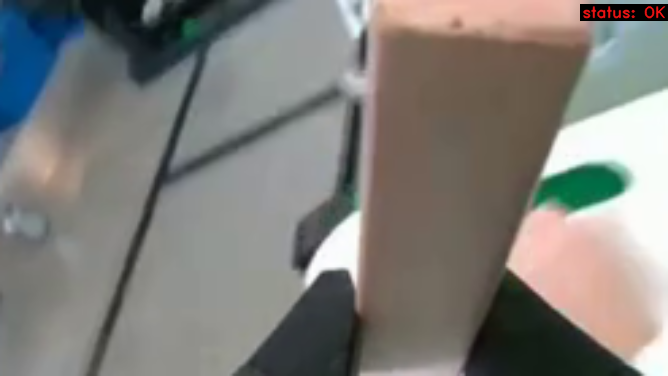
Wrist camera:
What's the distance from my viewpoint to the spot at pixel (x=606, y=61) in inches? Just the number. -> 10.3
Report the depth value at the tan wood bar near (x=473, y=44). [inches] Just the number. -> 2.2
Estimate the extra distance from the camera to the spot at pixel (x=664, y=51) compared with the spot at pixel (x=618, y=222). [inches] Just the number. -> 1.5
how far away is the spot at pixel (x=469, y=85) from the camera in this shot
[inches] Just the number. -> 2.4
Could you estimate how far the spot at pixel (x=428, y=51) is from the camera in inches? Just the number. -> 2.3
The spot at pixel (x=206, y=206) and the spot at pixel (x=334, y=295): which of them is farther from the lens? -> spot at pixel (x=206, y=206)
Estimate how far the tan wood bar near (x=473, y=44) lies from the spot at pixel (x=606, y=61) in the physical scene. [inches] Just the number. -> 8.8
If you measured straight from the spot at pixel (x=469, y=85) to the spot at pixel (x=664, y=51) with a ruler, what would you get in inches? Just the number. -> 8.9
